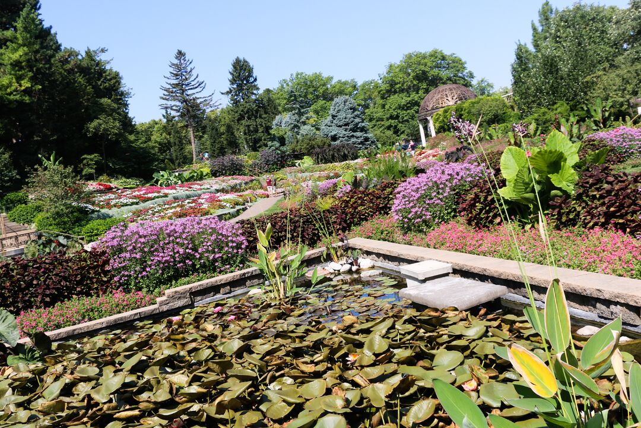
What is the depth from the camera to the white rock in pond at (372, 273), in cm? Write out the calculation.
Opposite edges: (360, 275), (382, 271)
True span parallel to the image plane: about 28.3 cm
Apparent span = sqrt((382 - 360)^2 + (275 - 271)^2) = 22 px
Focal length: about 430 px
Depth = focal length * true span / apparent span = 430 * 28.3 / 22 = 553.1 cm
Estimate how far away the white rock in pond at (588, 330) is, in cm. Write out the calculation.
Opposite edges: (576, 330), (598, 330)
True span parallel to the image plane: about 14.6 cm
Apparent span = 598 - 576 = 22 px
Depth = focal length * true span / apparent span = 430 * 14.6 / 22 = 285.4 cm
